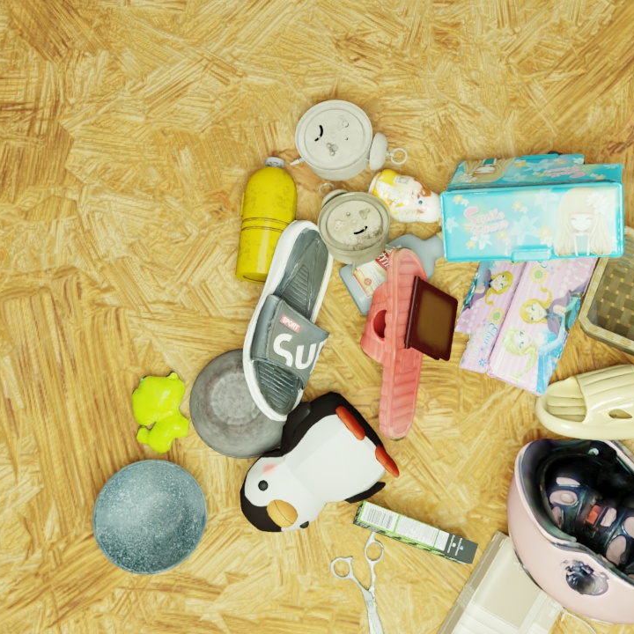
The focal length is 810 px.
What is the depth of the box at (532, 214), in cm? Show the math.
Opposite edges: (441, 211), (624, 204)
True span ≈ 23.2 cm
Apparent span = √((624 - 441)² + (211 - 204)²) = 183 px
Distance = focal length × true span / apparent span = 810 × 23.2 / 183 = 102.7 cm
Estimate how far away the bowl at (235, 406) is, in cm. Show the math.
Opposite edges: (205, 365), (258, 456)
True span ≈ 13.4 cm
Apparent span = √((258 - 205)² + (456 - 365)²) = 105 px
Distance = focal length × true span / apparent span = 810 × 13.4 / 105 = 103.4 cm
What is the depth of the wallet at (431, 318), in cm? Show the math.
Opposite edges: (437, 287), (426, 355)
True span ≈ 8.8 cm
Apparent span = √((437 - 426)² + (355 - 287)²) = 69 px
Distance = focal length × true span / apparent span = 810 × 8.8 / 69 = 103.3 cm
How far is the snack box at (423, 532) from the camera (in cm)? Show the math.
Opposite edges: (356, 511), (474, 556)
True span ≈ 15.7 cm
Apparent span = √((474 - 356)² + (556 - 511)²) = 126 px
Distance = focal length × true span / apparent span = 810 × 15.7 / 126 = 100.9 cm
